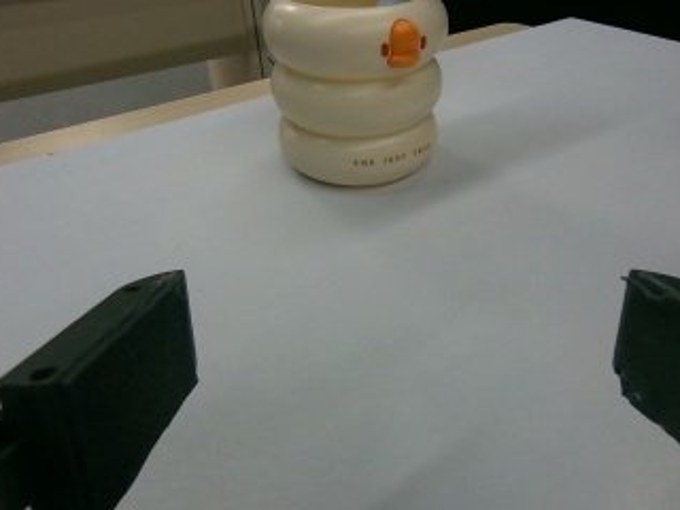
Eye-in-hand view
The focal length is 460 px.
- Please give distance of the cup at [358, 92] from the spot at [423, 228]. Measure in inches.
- about 3.2 in
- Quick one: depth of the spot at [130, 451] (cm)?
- about 6.9 cm
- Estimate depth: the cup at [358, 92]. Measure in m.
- about 0.246 m
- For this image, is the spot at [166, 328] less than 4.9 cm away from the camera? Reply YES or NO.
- NO
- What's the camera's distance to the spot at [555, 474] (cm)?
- about 14.8 cm
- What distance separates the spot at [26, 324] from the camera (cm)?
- about 21.3 cm
